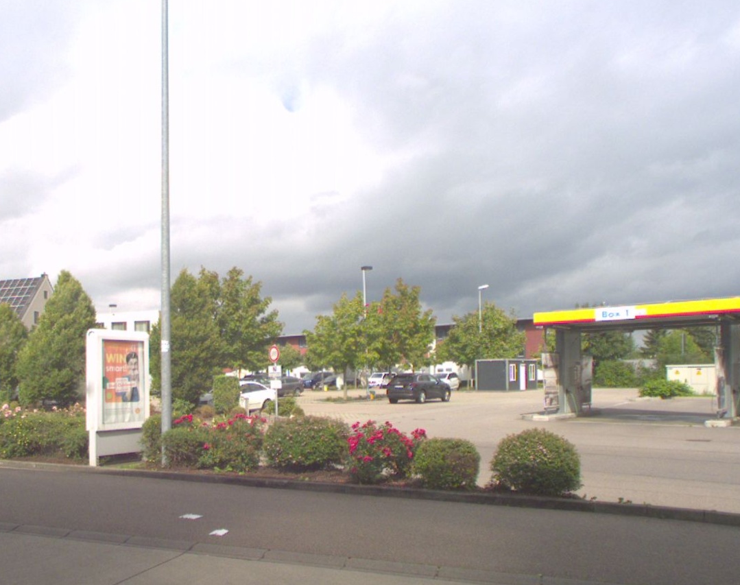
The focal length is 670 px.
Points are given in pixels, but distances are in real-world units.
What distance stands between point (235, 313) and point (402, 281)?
16139 millimetres

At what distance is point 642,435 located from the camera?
20.2 meters

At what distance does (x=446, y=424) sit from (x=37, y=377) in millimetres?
19654

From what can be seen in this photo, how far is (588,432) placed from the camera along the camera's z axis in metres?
20.9

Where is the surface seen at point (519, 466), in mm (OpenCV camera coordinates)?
(1760, 2149, 8830)

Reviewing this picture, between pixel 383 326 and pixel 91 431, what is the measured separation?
1274 inches

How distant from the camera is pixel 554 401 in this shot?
25809 mm

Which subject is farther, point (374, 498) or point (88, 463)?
point (88, 463)

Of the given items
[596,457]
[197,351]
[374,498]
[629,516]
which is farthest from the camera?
[197,351]

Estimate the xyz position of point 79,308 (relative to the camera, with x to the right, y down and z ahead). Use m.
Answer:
(-14.30, 0.59, 30.88)

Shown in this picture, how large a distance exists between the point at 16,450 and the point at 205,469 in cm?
441

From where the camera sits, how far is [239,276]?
33.3 m

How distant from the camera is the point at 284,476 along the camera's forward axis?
991 centimetres

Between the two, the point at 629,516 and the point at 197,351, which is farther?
the point at 197,351

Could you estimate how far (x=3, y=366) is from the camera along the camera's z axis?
110 ft

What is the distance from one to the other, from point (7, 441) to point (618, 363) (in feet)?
246

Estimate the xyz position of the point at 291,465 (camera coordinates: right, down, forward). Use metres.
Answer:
(-1.27, 2.73, 10.58)

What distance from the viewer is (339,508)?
799 cm

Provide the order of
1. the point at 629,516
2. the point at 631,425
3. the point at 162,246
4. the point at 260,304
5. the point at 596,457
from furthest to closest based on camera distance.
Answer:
the point at 260,304 > the point at 631,425 > the point at 596,457 > the point at 162,246 > the point at 629,516

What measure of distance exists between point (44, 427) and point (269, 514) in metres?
7.55

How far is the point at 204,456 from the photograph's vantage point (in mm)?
11196

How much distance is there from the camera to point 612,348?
263ft
